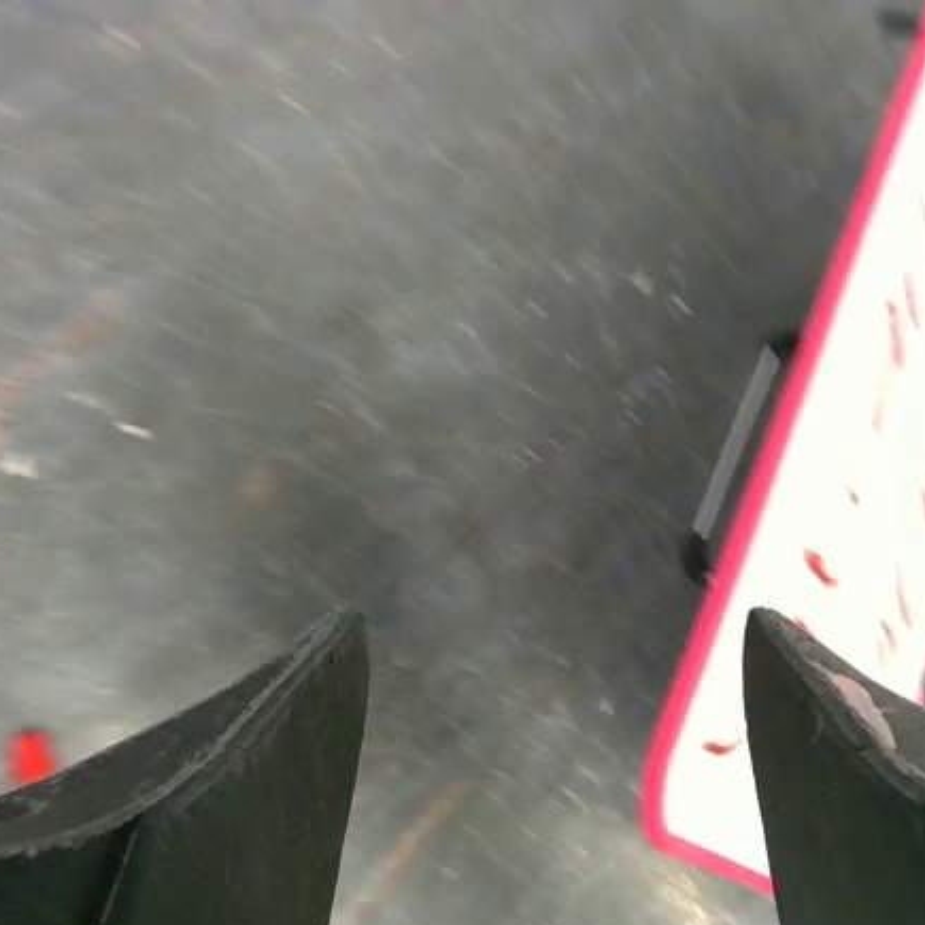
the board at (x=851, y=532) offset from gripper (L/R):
right 109mm
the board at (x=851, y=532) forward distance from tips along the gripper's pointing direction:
128mm
